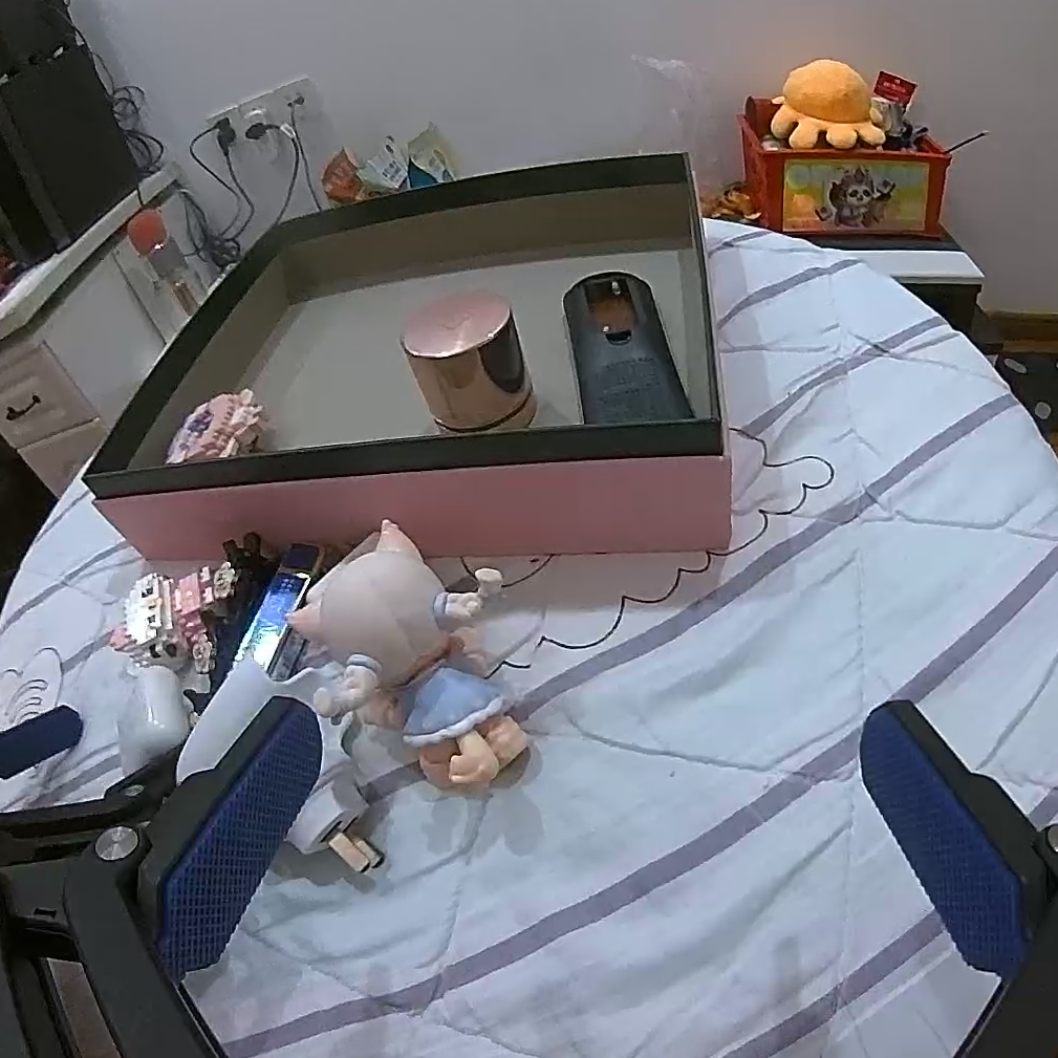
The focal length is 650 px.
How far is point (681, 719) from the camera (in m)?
0.190
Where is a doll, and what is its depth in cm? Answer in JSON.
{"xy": [386, 616], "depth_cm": 17.5}
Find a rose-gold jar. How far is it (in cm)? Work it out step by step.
Pixel: (461, 345)
Endpoints: (416, 380), (521, 351)
Span in pixels = √((521 - 416)² + (380 - 351)²) = 109 px
Real span ≈ 4.4 cm
Depth = focal length · real span / span in pixels = 650 · 4.4 / 109 = 26.2 cm
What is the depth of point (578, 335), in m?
0.297
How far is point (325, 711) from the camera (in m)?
0.157
